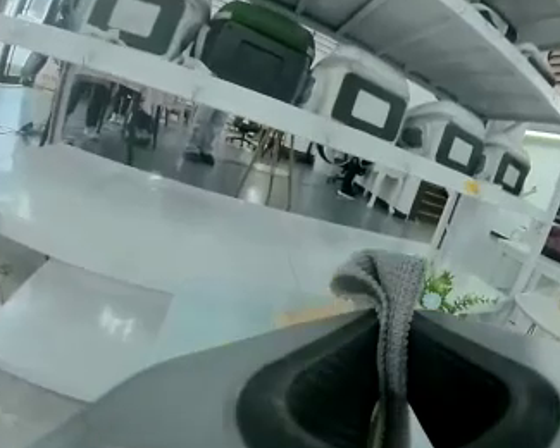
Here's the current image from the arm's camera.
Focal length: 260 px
Operator: Is the separation between the grey woven strip and the camera under 0.05 m? Return a boolean.
Robot: false
